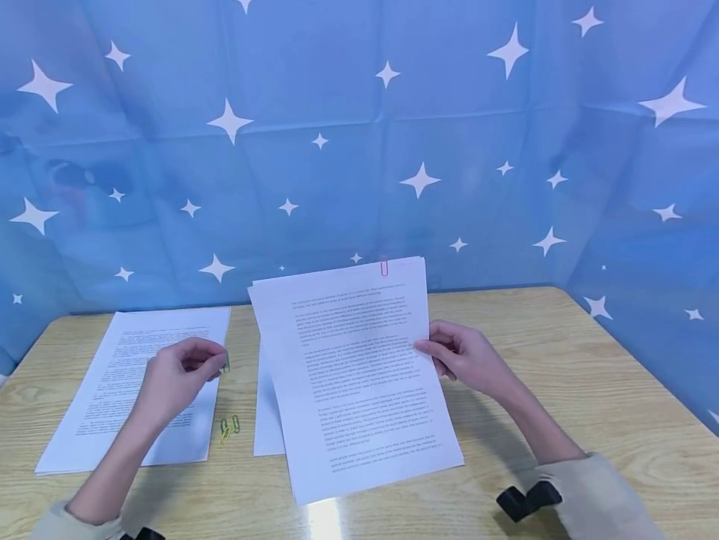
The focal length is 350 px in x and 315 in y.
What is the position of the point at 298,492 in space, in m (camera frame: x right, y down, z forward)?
(-0.072, 0.291, 0.411)

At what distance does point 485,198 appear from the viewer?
0.623m

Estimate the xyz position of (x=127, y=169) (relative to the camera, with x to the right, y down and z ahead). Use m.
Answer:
(-0.349, -0.169, 0.492)

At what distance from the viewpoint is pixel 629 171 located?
557mm

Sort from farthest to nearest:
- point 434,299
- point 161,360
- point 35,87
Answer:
point 434,299
point 35,87
point 161,360

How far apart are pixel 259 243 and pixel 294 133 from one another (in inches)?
8.35

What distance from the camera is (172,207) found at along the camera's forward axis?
540 millimetres

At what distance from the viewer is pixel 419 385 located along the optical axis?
473 mm

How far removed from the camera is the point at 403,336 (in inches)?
18.40

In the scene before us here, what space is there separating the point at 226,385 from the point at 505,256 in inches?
21.83

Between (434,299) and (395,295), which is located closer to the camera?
(395,295)

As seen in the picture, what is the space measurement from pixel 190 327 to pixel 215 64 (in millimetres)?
462

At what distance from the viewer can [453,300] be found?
2.352ft

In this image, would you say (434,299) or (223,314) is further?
(434,299)

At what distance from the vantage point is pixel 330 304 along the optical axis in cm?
43.6

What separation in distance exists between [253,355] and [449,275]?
402mm

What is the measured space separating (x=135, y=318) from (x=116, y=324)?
0.108 feet

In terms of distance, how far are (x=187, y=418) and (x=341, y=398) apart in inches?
8.66

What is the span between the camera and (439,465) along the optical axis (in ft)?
1.465

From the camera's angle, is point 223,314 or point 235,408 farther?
point 223,314

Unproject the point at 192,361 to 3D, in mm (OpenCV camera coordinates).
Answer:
(-208, 126, 417)

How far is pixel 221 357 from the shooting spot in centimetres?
42.7

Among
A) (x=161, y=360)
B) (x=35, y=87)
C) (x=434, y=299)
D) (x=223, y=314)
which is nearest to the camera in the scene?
(x=161, y=360)
